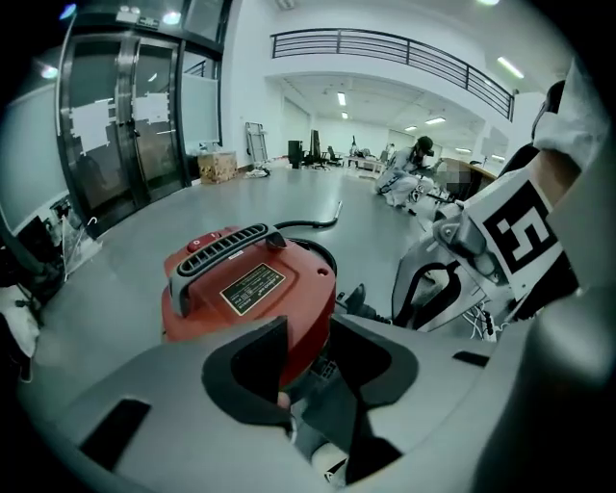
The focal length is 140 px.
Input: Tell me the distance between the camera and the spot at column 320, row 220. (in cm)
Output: 118 centimeters
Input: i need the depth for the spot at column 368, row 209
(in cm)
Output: 151 centimeters
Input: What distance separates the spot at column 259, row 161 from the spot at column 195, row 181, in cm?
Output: 137 centimeters
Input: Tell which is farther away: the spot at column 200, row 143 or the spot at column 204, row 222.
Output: the spot at column 200, row 143
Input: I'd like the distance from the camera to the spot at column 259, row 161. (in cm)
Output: 273 centimeters
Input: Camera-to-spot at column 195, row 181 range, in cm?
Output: 191 centimeters
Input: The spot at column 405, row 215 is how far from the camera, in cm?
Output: 150 centimeters
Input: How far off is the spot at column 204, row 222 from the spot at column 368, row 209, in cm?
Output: 159 centimeters
